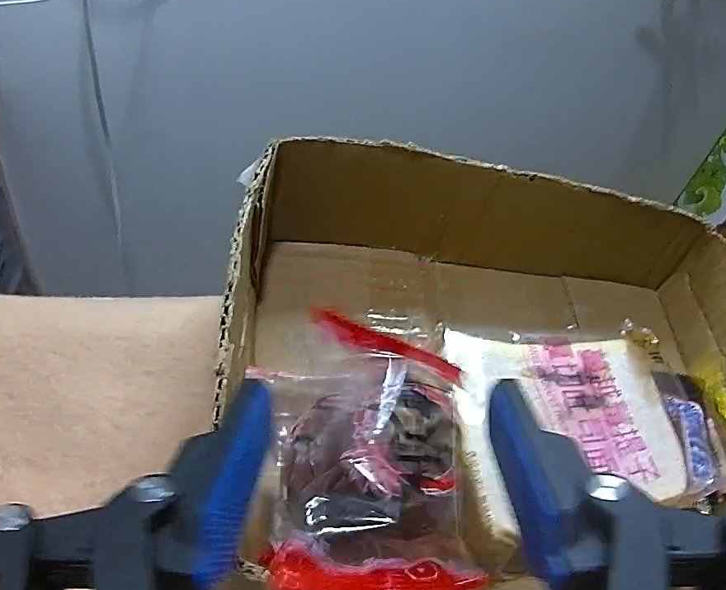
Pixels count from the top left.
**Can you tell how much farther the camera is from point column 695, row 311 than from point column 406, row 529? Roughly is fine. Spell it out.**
Thirteen centimetres

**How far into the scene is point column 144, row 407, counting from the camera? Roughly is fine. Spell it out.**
Eighteen centimetres

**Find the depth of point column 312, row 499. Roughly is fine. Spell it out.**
Thirteen centimetres

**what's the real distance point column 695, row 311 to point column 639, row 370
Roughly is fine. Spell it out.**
Eleven centimetres

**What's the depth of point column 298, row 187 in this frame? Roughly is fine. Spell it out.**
Twenty-two centimetres

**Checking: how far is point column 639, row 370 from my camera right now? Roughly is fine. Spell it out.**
Nineteen centimetres

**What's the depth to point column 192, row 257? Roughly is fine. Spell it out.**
Seventy-five centimetres

